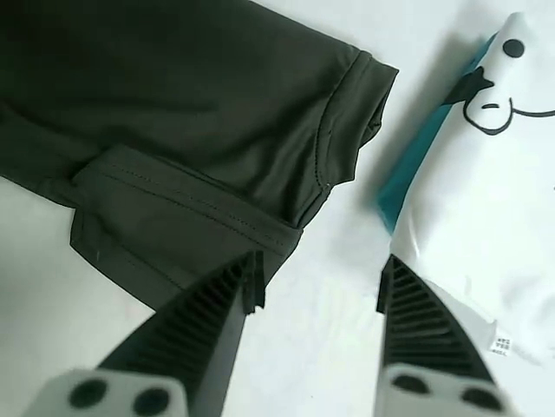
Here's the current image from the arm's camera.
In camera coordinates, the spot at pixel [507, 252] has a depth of 22.1 cm.
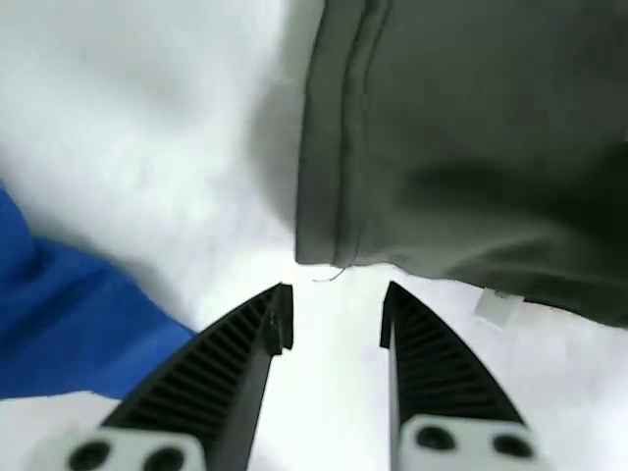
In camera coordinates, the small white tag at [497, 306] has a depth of 20.2 cm.
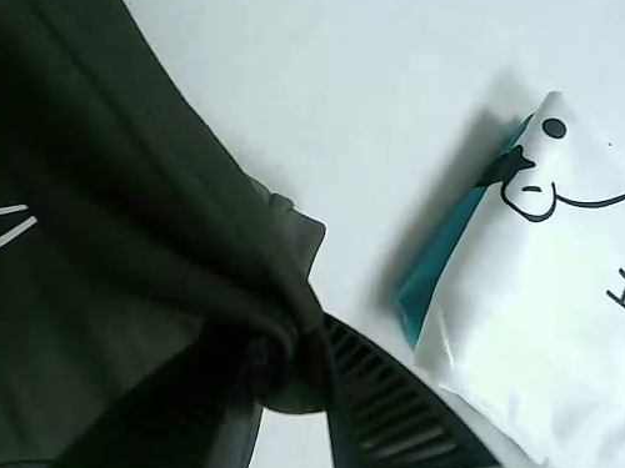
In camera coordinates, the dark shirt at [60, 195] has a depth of 16.0 cm.
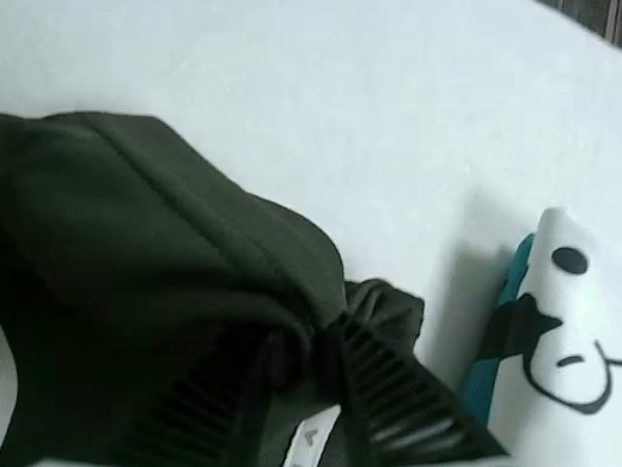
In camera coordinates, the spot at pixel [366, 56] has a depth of 21.9 cm.
